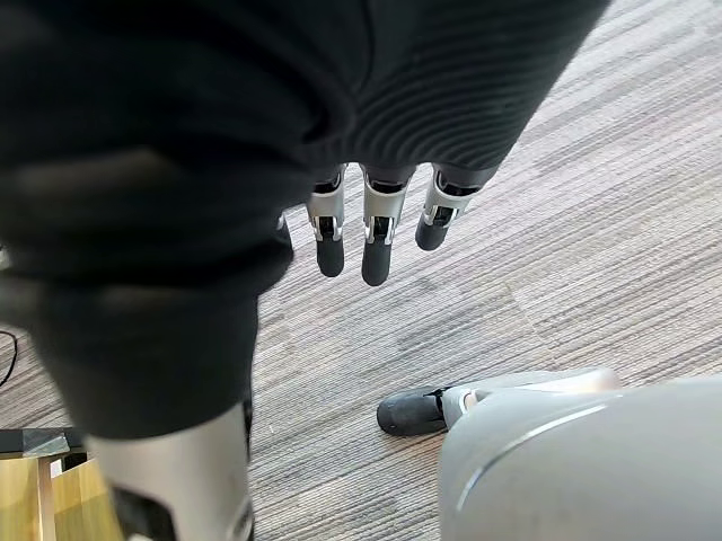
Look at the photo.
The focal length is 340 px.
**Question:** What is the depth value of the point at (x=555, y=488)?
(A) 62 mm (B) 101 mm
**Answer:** (B) 101 mm

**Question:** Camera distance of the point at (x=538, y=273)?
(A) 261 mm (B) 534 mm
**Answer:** (B) 534 mm

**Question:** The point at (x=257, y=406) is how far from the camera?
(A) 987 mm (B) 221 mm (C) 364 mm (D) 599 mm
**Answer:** (D) 599 mm

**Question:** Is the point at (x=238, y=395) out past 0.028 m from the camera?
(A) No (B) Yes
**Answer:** (B) Yes

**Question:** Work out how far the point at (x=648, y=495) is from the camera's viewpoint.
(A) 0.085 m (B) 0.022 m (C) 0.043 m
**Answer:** (A) 0.085 m

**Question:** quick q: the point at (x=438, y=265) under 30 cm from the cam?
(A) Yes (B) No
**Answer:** (B) No

